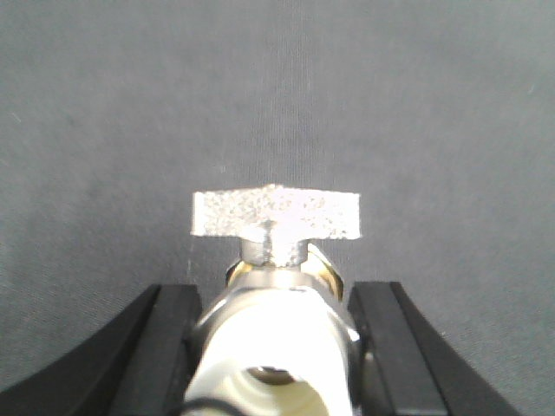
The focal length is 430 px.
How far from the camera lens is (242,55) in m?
0.427

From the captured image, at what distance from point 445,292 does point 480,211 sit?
0.282ft

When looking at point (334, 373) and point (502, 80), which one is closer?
point (334, 373)

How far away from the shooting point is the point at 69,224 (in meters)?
0.324

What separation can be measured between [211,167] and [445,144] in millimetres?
215

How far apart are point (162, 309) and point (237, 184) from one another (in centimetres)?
25.6

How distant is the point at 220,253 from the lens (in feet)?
1.065

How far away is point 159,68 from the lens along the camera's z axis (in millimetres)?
406

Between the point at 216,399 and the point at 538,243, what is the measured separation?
1.155 ft

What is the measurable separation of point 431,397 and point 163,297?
2.40 inches

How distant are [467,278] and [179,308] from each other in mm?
290

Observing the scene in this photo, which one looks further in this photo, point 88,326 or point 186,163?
point 186,163

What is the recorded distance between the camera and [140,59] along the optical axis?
0.410 metres

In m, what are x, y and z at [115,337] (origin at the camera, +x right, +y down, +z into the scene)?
(-0.030, 0.029, 0.084)

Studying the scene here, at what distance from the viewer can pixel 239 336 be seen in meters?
0.089

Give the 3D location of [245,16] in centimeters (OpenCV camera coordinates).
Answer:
(-2.3, -18.3, 45.6)

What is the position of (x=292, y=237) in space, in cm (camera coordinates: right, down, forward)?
(0.7, 1.3, 11.2)

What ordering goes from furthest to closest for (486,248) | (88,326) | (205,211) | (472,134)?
(472,134)
(486,248)
(88,326)
(205,211)

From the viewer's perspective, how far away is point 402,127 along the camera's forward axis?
0.400 metres

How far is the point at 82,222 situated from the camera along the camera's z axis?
0.326 metres

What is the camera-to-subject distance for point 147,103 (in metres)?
0.383

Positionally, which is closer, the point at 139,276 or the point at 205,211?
the point at 205,211

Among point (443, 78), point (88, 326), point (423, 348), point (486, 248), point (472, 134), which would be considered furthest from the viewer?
point (443, 78)
